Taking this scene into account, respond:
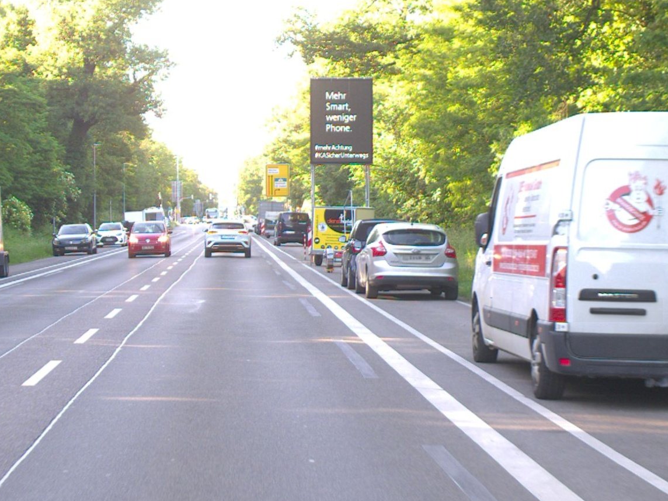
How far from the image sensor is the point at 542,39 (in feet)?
179

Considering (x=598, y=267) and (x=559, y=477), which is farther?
(x=598, y=267)

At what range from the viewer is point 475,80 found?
226 feet

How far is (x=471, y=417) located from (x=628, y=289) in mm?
1732

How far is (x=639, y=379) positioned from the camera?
16279mm

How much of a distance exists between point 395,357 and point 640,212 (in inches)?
245

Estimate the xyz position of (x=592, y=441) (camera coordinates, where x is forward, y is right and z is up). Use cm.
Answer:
(1414, 182, -134)

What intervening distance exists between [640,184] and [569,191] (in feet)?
2.39

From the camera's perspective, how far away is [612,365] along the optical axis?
16284mm

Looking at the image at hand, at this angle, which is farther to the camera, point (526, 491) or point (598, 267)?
point (598, 267)

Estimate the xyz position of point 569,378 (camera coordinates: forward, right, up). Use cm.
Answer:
(1687, 197, -107)

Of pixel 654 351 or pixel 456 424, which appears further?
pixel 654 351

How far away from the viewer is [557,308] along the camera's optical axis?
54.8ft

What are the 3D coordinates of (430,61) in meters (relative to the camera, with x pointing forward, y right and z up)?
(78.17, 3.74, 7.32)

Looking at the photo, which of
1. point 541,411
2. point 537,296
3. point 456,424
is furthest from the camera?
point 537,296

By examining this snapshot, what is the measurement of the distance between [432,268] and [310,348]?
14.5 meters

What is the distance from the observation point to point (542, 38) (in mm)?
54740

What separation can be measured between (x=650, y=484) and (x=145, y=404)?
560 cm

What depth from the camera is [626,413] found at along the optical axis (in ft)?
53.6

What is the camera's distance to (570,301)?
1630cm

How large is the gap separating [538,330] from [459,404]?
158cm

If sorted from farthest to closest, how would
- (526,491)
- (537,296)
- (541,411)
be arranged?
(537,296) > (541,411) > (526,491)

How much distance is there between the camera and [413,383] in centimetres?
1863
